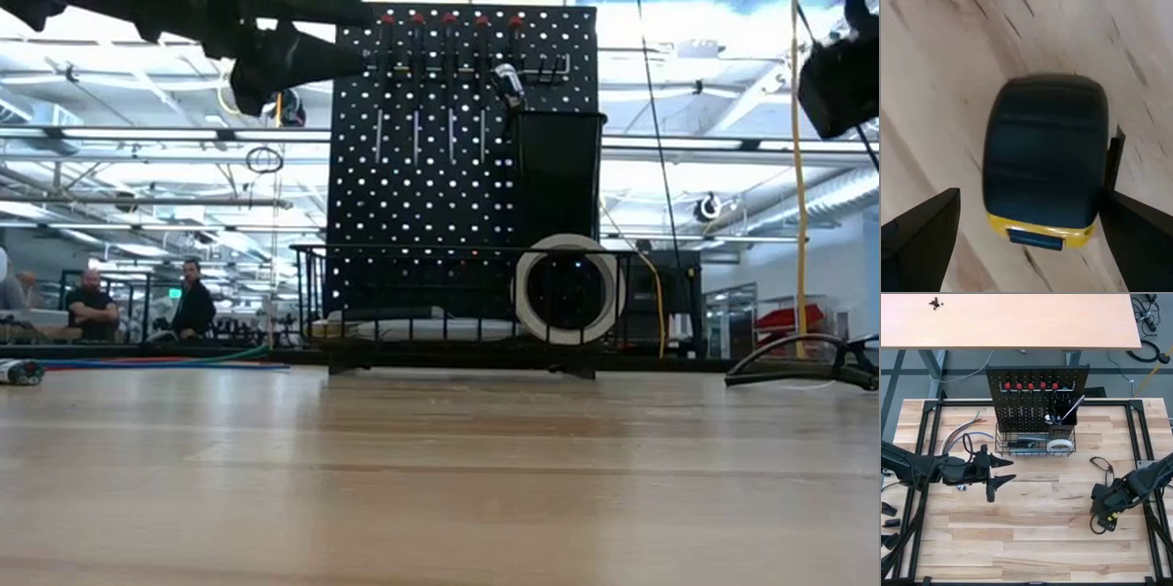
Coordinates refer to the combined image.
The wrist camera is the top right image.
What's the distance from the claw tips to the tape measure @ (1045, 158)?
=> 1.9 cm
